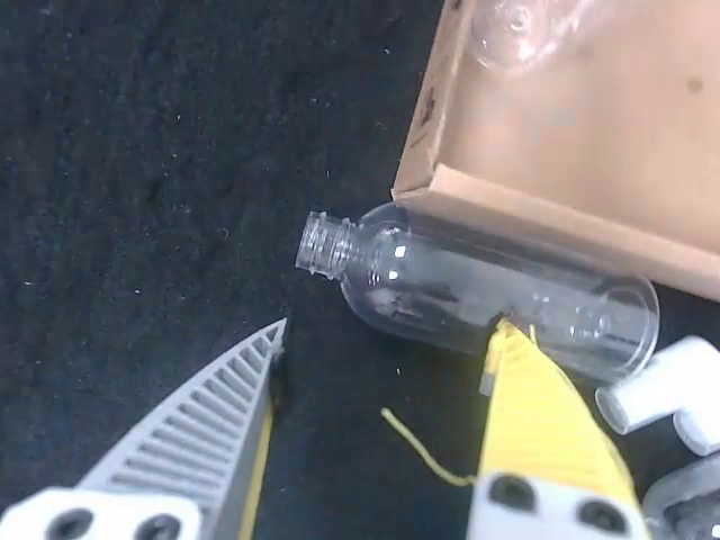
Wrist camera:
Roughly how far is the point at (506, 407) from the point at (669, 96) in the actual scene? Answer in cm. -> 16.9 cm.
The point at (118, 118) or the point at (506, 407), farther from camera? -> The point at (118, 118).
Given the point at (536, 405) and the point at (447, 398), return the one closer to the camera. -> The point at (536, 405).
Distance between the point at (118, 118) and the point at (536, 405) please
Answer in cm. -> 15.8 cm.
